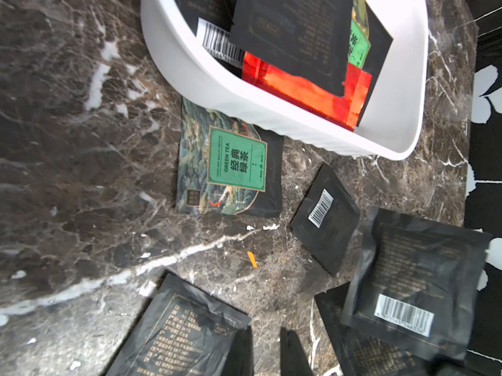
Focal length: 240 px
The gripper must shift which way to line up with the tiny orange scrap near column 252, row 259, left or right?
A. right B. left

B. left

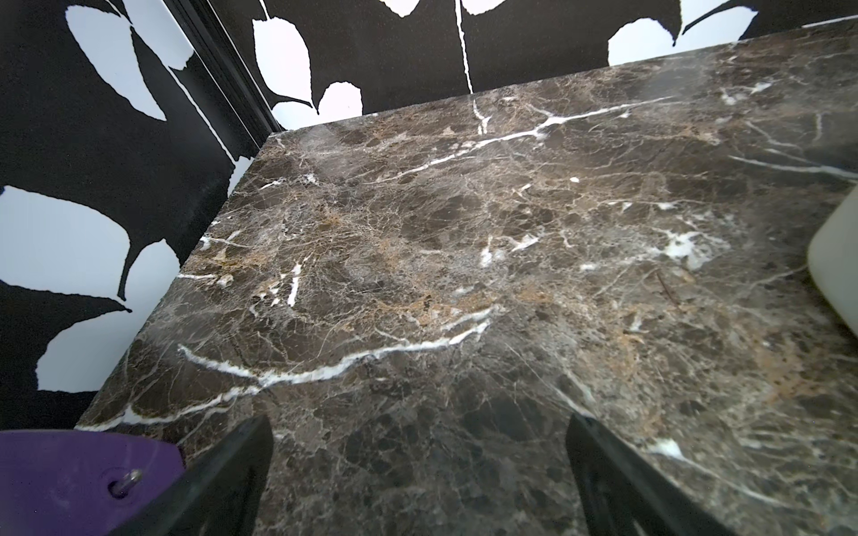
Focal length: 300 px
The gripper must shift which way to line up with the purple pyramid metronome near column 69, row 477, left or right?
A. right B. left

B. left

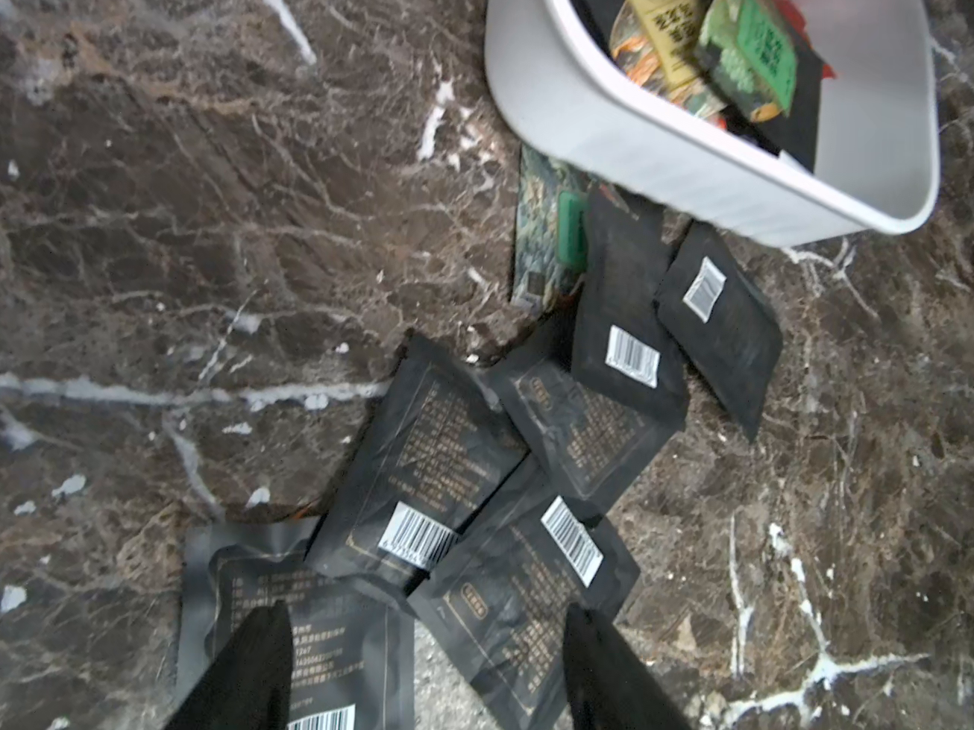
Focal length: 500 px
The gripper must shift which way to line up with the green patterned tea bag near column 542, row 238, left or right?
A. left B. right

B. right

